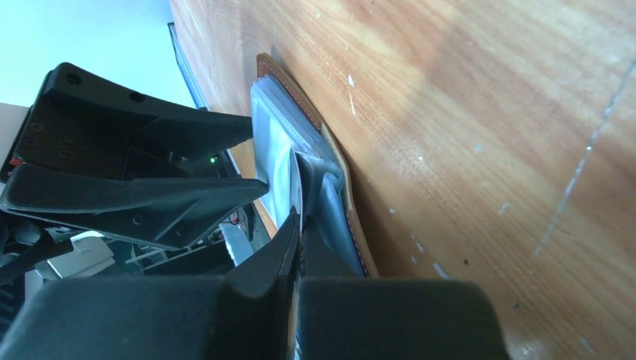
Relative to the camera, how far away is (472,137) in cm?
7.5

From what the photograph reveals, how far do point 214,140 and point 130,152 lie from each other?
0.054 metres

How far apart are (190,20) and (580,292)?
1.341 feet

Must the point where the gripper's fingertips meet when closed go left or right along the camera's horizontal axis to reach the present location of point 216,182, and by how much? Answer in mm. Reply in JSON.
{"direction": "left", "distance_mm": 51}

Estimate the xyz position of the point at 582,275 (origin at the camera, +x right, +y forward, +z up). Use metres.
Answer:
(0.052, 0.062, -0.019)

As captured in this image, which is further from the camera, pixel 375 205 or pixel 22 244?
pixel 22 244

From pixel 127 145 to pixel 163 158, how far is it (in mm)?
26

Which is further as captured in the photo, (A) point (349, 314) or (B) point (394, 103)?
(B) point (394, 103)

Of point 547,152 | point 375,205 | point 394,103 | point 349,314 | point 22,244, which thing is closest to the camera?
point 349,314

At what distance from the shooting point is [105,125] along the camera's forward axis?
20.1cm

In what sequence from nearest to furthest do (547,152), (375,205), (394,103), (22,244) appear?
(547,152) < (394,103) < (375,205) < (22,244)

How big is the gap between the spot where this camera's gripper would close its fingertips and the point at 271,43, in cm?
9.2

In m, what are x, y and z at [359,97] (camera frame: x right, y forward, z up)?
(0.015, 0.111, 0.027)

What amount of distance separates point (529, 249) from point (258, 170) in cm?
15.0

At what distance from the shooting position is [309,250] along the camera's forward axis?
9.8cm

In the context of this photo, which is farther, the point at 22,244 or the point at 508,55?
the point at 22,244

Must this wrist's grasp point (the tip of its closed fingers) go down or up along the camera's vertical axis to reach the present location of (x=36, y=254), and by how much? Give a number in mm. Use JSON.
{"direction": "down", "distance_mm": 38}

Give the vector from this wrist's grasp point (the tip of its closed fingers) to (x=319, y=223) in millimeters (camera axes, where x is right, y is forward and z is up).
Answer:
(8, -11, 0)

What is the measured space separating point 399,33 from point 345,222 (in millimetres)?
71

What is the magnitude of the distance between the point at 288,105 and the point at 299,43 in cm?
2.7

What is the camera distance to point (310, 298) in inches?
1.27

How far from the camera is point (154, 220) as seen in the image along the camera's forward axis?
7.92 inches

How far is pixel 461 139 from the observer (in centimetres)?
7.7

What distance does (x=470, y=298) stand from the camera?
0.032 m

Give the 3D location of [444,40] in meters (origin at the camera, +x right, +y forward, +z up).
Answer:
(0.029, 0.073, 0.031)

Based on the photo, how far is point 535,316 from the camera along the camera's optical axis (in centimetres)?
7.4

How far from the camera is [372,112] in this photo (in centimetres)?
10.7
